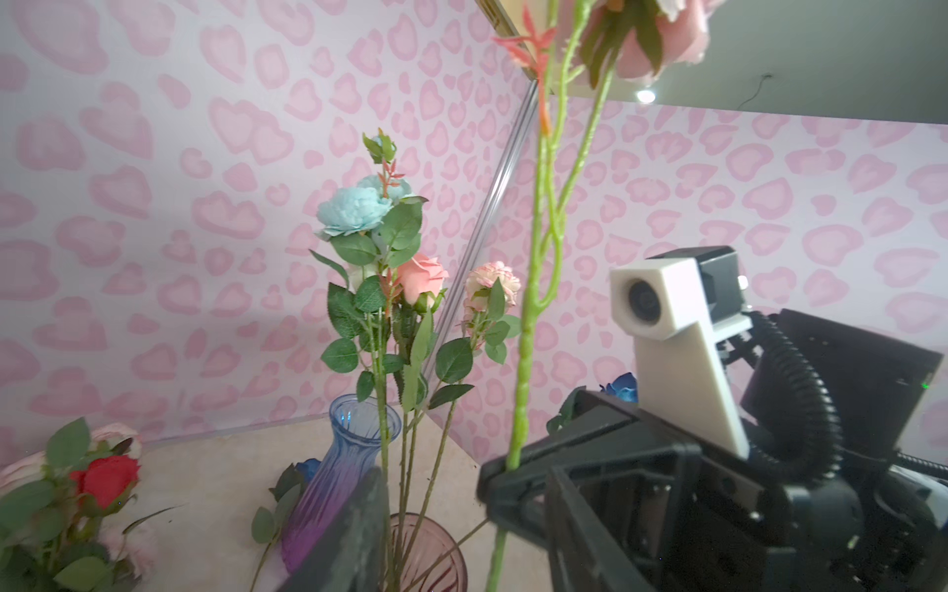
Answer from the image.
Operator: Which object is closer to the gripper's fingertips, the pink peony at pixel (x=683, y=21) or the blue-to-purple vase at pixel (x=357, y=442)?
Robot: the pink peony
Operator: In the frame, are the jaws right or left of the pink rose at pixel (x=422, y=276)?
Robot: right
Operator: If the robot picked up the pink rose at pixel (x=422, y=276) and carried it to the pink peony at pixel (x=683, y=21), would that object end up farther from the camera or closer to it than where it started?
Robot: closer
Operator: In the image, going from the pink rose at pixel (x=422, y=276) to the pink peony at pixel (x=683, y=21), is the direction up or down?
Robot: up
